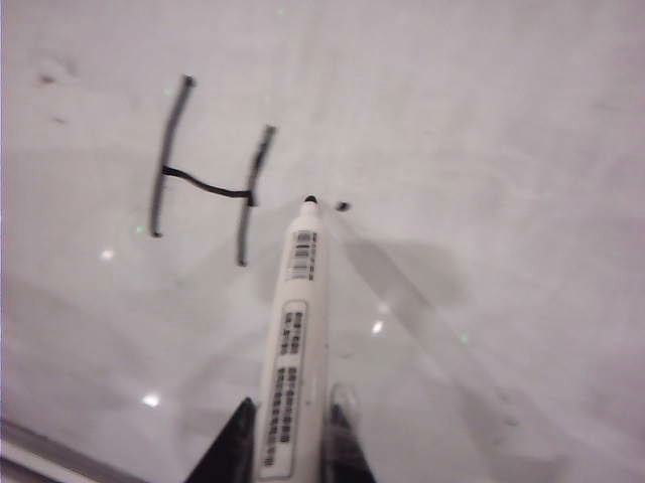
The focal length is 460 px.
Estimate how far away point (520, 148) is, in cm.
15.8
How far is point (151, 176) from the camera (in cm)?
19.7
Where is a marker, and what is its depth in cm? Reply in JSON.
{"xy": [289, 418], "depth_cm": 9.0}
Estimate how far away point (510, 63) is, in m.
0.149
